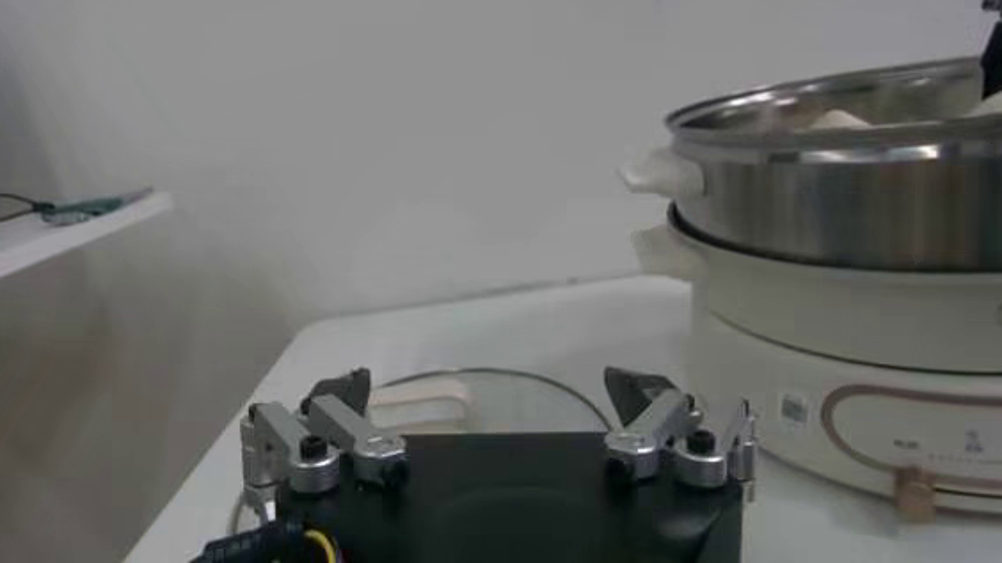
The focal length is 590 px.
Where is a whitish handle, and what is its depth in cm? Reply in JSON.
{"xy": [668, 176], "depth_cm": 37.9}
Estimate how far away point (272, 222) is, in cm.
75.7
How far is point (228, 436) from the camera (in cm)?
53.9
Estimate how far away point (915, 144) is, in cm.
26.5
